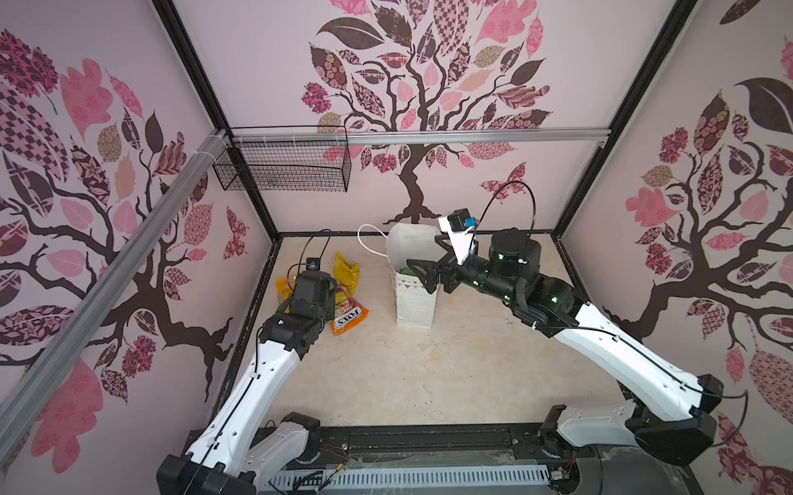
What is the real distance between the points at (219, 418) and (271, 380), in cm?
7.9
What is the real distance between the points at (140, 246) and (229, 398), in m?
0.397
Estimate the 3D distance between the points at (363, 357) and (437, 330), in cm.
24.7
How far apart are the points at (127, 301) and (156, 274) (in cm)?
9.4
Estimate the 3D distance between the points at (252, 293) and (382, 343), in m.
0.546
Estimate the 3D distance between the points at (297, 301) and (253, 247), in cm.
61.0
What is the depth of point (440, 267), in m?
0.531
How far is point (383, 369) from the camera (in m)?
0.884
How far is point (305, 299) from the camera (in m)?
0.568
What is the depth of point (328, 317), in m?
0.709
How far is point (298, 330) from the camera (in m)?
0.516
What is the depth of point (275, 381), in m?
0.474
